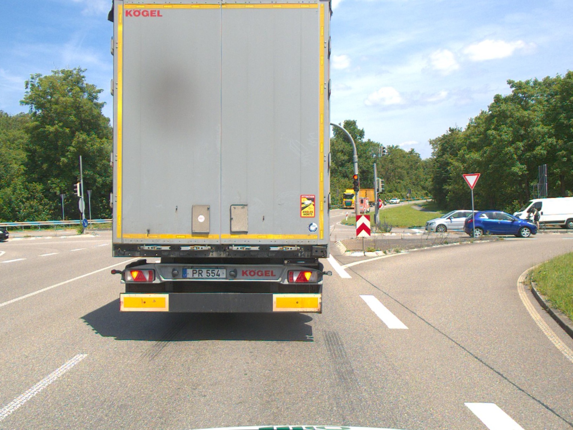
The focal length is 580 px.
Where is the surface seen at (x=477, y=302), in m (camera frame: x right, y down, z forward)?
(3.24, 1.42, 9.89)

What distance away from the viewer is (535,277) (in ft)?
40.7

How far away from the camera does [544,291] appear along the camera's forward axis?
10.4 meters

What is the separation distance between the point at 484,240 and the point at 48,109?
141 feet

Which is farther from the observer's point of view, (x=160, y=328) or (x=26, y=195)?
(x=26, y=195)

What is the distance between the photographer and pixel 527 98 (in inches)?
2053

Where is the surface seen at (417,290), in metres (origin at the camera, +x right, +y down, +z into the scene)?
(2.60, 1.42, 11.51)

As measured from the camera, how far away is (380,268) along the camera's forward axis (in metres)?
16.1

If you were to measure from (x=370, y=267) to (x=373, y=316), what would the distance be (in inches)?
306

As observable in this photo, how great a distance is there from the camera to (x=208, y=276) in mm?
6858

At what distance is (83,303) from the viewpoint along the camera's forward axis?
9827 mm

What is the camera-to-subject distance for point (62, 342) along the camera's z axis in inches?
269

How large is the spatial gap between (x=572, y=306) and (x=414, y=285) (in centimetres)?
414

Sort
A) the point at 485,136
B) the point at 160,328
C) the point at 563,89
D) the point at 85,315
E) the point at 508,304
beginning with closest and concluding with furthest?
the point at 160,328 → the point at 85,315 → the point at 508,304 → the point at 563,89 → the point at 485,136

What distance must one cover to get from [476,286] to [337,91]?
6951 millimetres

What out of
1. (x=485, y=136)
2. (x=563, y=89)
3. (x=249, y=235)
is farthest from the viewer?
(x=485, y=136)

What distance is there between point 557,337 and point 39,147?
54.5m

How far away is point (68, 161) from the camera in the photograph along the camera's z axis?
53433mm

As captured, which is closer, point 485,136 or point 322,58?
point 322,58

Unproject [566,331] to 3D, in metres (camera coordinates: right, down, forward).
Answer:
(3.59, 1.43, 7.52)

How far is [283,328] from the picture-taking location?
700 centimetres

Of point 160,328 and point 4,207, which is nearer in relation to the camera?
point 160,328

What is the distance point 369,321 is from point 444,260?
10754 mm
